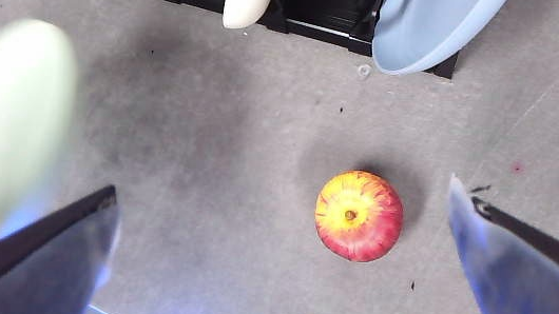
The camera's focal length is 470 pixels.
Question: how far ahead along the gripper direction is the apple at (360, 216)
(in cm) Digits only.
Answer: 19.3

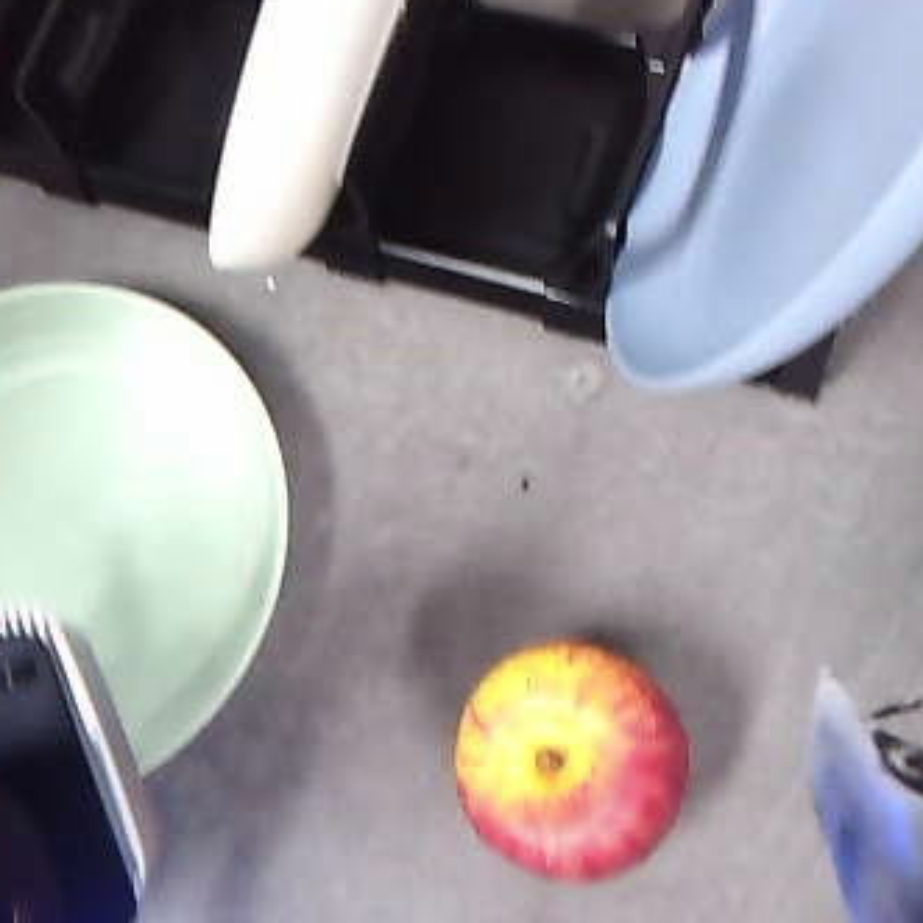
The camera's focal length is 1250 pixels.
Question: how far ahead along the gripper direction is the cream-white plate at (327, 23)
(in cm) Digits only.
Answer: 22.2

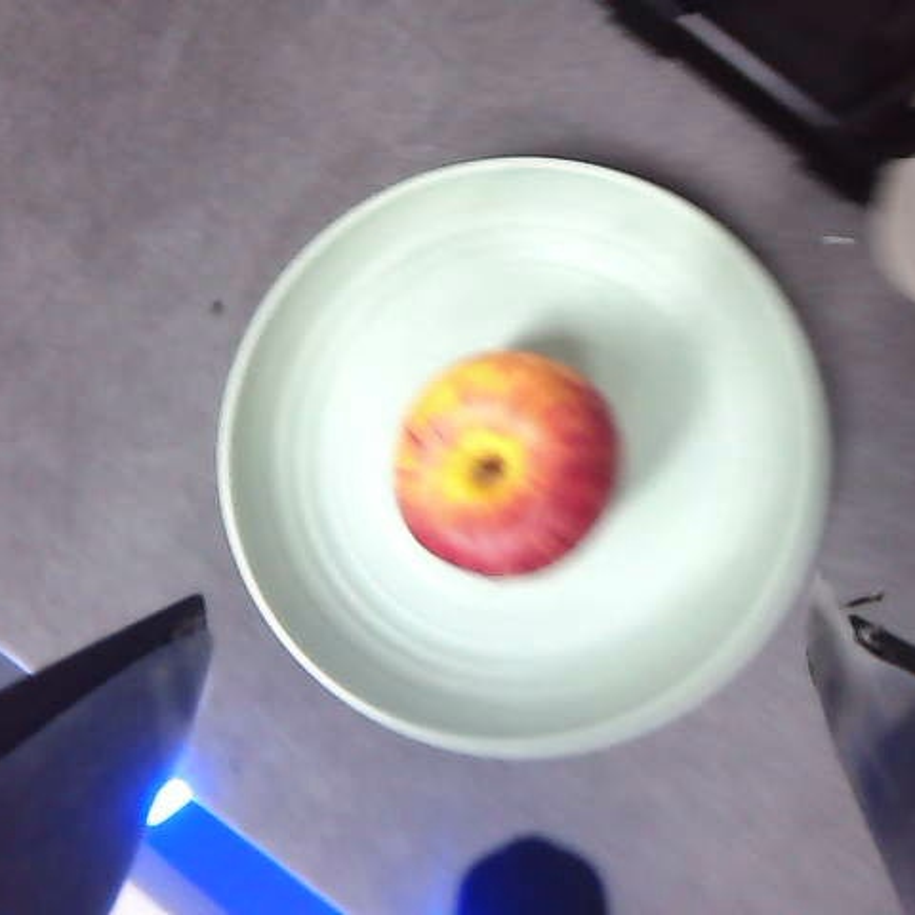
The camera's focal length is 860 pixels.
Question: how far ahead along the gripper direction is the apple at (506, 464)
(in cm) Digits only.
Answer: 11.1

